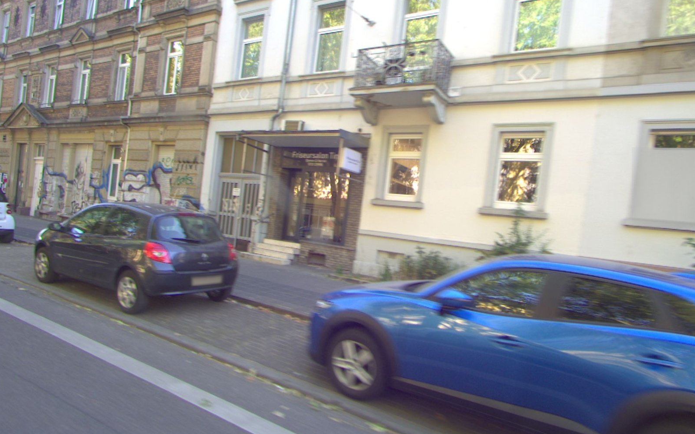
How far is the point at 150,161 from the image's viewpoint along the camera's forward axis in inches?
669

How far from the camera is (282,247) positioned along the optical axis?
12.9m

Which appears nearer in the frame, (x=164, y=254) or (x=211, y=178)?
(x=164, y=254)

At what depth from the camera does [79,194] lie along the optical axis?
67.7 ft

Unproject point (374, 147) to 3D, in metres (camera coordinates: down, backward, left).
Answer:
(-1.77, -11.55, -0.74)

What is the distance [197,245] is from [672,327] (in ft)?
18.9

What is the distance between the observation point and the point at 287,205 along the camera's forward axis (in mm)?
13426

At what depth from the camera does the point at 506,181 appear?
46.8 ft

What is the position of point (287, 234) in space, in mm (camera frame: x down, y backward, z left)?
(527, -13502, 1865)

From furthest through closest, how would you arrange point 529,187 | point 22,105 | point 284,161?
point 22,105 > point 529,187 > point 284,161

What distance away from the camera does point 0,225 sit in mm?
11932

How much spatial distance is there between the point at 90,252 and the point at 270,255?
19.7 ft

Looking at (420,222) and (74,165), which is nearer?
(420,222)

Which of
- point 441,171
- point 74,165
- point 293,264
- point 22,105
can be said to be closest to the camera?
point 441,171

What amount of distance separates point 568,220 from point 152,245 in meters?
7.79

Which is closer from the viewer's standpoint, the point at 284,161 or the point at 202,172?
the point at 284,161

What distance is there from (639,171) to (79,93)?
22674 millimetres

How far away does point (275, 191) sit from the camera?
13353mm

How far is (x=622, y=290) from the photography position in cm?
294

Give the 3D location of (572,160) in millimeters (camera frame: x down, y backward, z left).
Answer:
(-1138, -8851, -4724)

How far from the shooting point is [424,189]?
1068cm

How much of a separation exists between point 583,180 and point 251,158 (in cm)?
984

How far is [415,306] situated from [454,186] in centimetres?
697
